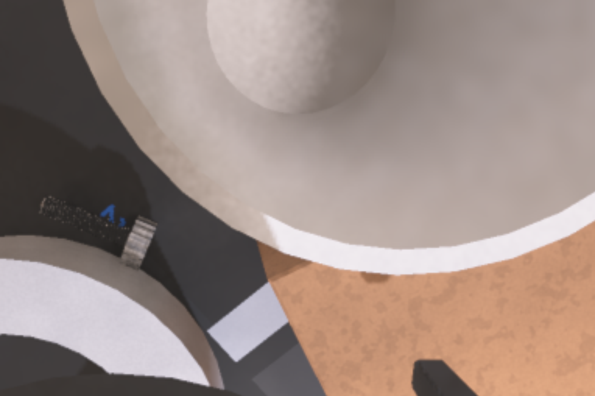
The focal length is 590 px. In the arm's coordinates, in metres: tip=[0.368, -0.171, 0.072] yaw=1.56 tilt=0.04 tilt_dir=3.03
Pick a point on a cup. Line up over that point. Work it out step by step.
Cup: at (401, 52)
Going straight down, the gripper lands at: (181, 291)
Offset right in the image ≈ 0.055 m
Offset up in the image ≈ 0.067 m
Image right, in the arm's axes = (cos(yaw), sin(yaw)) = (cos(1.56), sin(1.56)) = (0.011, 1.000)
Image up, in the arm's axes = (-sin(yaw), cos(yaw)) = (-1.000, 0.011)
Move = offset right · image right + offset up · image up = 0.055 · (0.011, 1.000) + 0.067 · (-1.000, 0.011) = (-0.066, 0.056) m
New position = tip + move = (0.368, -0.171) + (-0.066, 0.056) = (0.302, -0.115) m
Distance to move = √((-0.066)² + 0.056²) = 0.087 m
Already lined up (within 0.02 m)? 0.087 ≥ 0.02, so no
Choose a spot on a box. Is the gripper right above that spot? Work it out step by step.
Box: at (545, 350)
Going straight down, the gripper lands at: (181, 291)
Offset right in the image ≈ 0.086 m
Offset up in the image ≈ 0.000 m
Image right, in the arm's axes = (cos(yaw), sin(yaw)) = (cos(1.56), sin(1.56)) = (0.011, 1.000)
Image up, in the arm's axes = (-sin(yaw), cos(yaw)) = (-1.000, 0.011)
Move = offset right · image right + offset up · image up = 0.086 · (0.011, 1.000) + 0.000 · (-1.000, 0.011) = (0.001, 0.086) m
New position = tip + move = (0.368, -0.171) + (0.001, 0.086) = (0.369, -0.085) m
Distance to move = √(0.001² + 0.086²) = 0.086 m
Lined up (within 0.02 m)? 0.086 ≥ 0.02, so no
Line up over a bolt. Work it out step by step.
Bolt: at (105, 228)
Going straight down, the gripper lands at: (181, 291)
Offset right in the image ≈ -0.019 m
Offset up in the image ≈ 0.021 m
Image right, in the arm's axes = (cos(yaw), sin(yaw)) = (cos(1.56), sin(1.56)) = (0.011, 1.000)
Image up, in the arm's axes = (-sin(yaw), cos(yaw)) = (-1.000, 0.011)
Move = offset right · image right + offset up · image up = -0.019 · (0.011, 1.000) + 0.021 · (-1.000, 0.011) = (-0.021, -0.019) m
New position = tip + move = (0.368, -0.171) + (-0.021, -0.019) = (0.347, -0.190) m
Distance to move = √((-0.021)² + (-0.019)²) = 0.028 m
Already lined up (within 0.02 m)? 0.028 ≥ 0.02, so no
